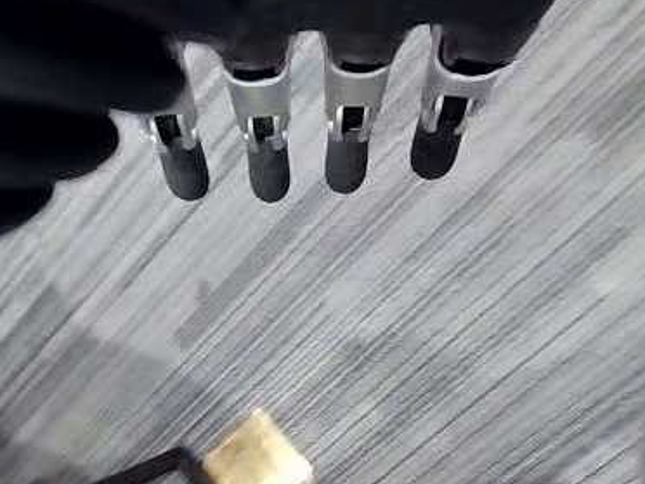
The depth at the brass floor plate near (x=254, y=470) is 61 cm.
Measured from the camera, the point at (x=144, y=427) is 65 cm away.
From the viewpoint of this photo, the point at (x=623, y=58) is 61 cm away.
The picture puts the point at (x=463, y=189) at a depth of 61 cm.
